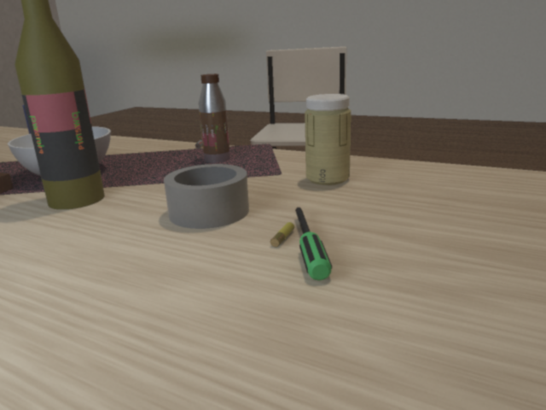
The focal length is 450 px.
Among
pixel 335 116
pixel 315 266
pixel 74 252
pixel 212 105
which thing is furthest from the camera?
pixel 212 105

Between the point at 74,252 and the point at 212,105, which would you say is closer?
the point at 74,252

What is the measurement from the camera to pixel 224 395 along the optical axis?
27.7 cm

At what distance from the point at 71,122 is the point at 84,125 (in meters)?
0.019

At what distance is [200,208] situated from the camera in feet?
1.662

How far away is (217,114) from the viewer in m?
0.748

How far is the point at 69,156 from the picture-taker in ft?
1.875

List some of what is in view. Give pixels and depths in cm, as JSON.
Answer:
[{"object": "bottle", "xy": [213, 120], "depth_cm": 74.9}, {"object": "screwdriver", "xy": [313, 251], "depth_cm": 40.6}]

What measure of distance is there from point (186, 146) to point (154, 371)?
0.654 metres

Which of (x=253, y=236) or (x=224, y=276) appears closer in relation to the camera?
(x=224, y=276)

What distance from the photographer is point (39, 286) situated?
1.337 feet

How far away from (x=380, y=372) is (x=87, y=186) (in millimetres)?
459

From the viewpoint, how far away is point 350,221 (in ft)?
1.696

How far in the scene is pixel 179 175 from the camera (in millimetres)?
560

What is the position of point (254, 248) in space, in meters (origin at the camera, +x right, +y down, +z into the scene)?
(-0.019, 0.044, 0.464)

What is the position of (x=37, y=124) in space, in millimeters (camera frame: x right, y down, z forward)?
(-295, -101, 554)

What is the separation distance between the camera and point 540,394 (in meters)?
0.271

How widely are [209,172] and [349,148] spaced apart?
198 millimetres
